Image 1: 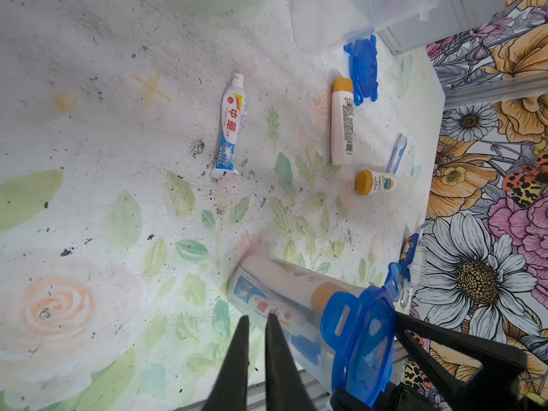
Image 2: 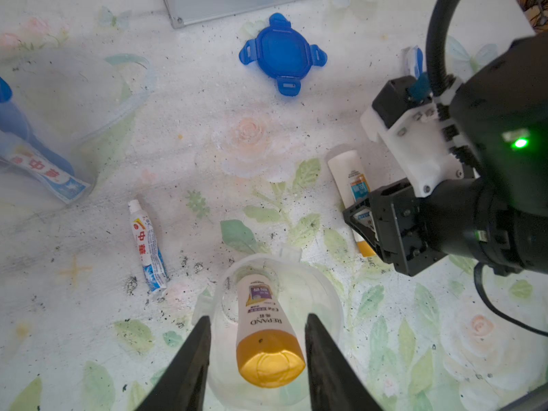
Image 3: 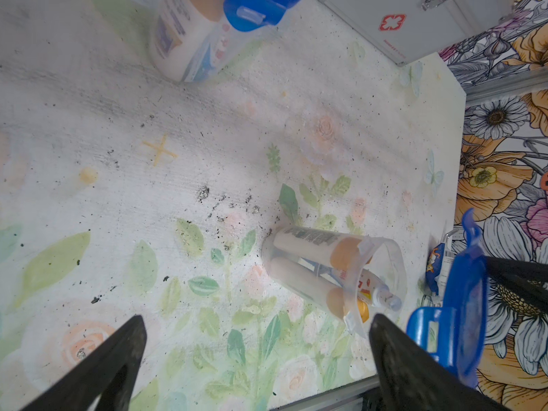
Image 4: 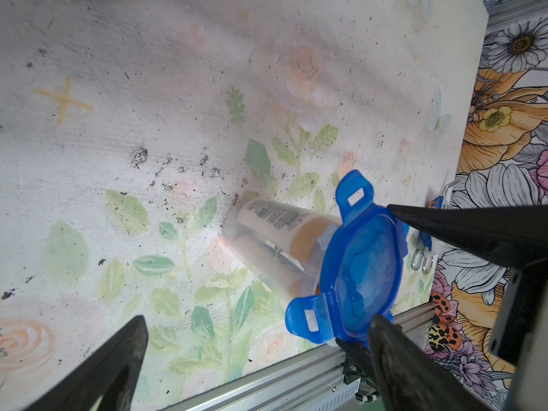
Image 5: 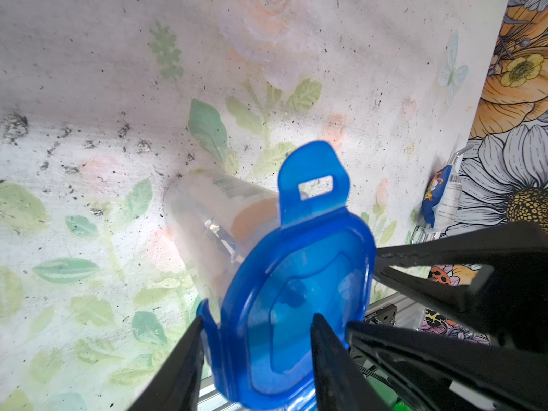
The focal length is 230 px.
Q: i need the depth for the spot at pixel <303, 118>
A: 25.7 centimetres.
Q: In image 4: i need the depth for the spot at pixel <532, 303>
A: It's about 13.7 centimetres away.
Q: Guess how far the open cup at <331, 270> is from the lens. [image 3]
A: It's 22.1 centimetres away.
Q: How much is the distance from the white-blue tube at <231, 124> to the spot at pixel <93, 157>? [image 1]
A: It's about 12.0 centimetres.
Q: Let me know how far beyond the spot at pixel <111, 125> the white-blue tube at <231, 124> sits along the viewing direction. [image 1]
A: Around 5.6 centimetres, I think.
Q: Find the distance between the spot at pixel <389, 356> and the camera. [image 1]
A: Roughly 20.3 centimetres.
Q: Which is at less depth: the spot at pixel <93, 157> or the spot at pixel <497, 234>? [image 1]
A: That would be the spot at pixel <93, 157>.
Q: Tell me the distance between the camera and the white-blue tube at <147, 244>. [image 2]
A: It's roughly 23.4 centimetres from the lens.
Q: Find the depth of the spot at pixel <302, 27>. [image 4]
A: The camera is 27.0 centimetres from the spot at pixel <302, 27>.
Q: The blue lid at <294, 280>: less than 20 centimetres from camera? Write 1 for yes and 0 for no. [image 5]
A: 1
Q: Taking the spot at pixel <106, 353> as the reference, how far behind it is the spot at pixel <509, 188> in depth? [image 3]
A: Looks like 60.1 centimetres.
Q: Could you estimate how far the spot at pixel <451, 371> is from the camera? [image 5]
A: Approximately 10.2 centimetres.
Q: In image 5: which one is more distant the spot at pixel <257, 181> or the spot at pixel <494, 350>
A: Probably the spot at pixel <257, 181>.
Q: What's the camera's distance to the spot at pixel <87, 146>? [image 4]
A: I'd say 16.8 centimetres.
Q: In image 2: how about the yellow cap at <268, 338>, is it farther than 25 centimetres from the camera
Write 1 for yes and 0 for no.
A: 0
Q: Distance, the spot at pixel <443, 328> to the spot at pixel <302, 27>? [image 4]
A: 80.8 centimetres or so.
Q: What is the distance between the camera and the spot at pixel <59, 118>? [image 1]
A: The spot at pixel <59, 118> sits about 15.0 centimetres away.
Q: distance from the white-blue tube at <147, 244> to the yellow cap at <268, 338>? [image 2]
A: roughly 16.2 centimetres
